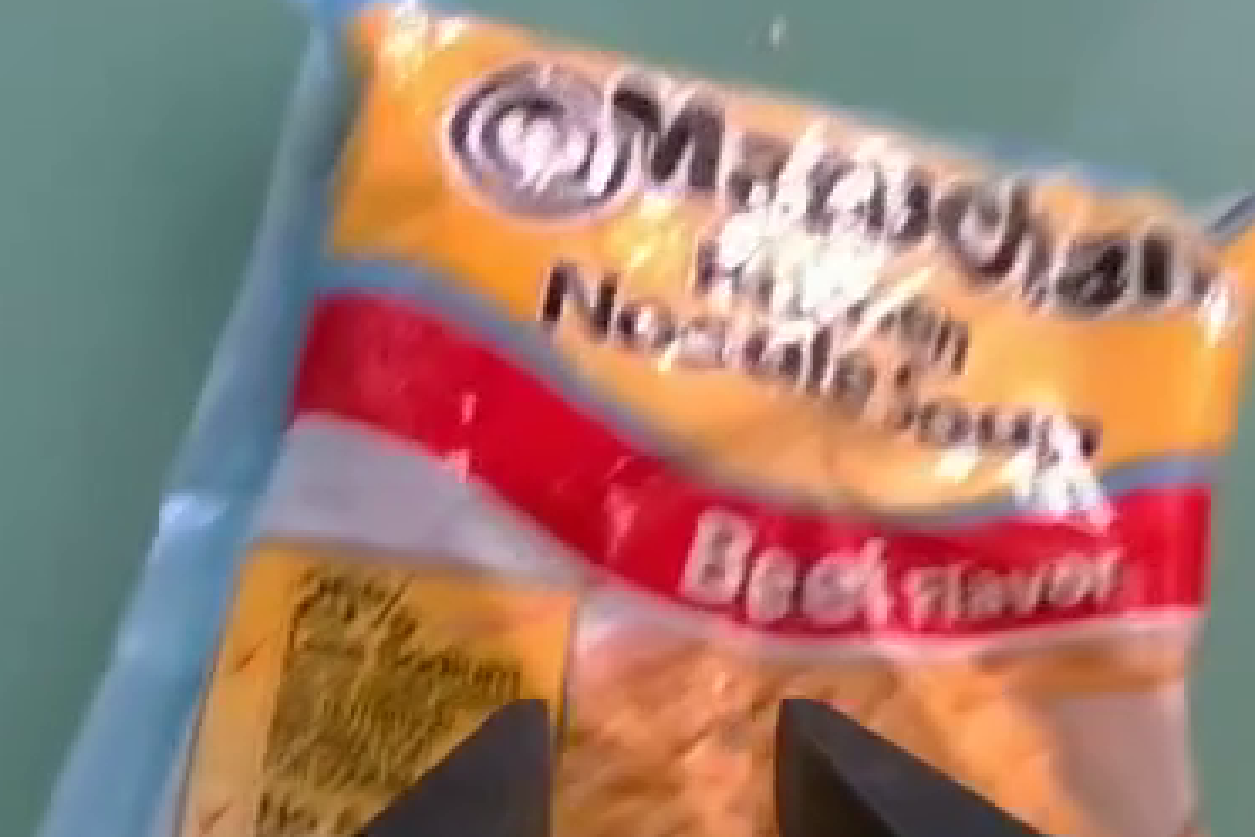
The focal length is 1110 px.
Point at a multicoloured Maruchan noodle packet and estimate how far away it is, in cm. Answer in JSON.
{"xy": [760, 376], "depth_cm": 12.4}
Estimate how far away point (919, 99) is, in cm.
16.8
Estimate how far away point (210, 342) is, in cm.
15.5
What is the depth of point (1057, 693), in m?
0.125
